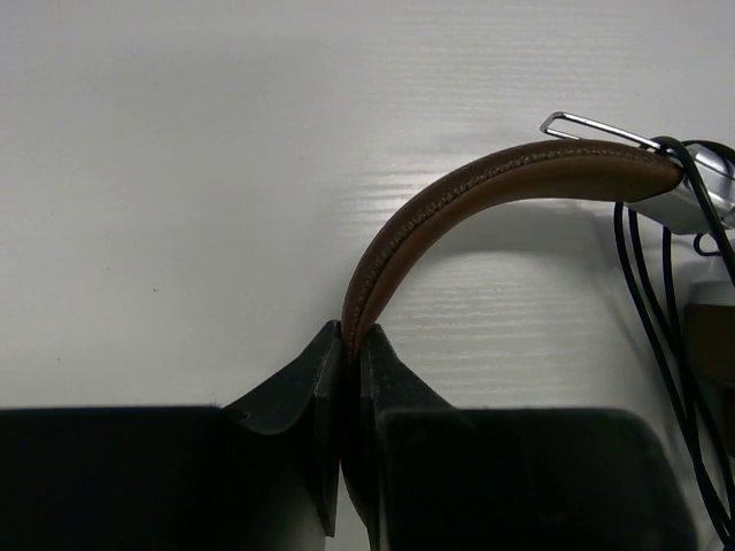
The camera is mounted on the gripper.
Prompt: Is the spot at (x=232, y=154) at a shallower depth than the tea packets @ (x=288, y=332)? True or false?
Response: This photo doesn't show any tea packets.

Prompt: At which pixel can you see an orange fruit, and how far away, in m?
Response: I don't see any orange fruit in this image.

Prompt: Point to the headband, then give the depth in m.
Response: (x=396, y=246), 0.120 metres

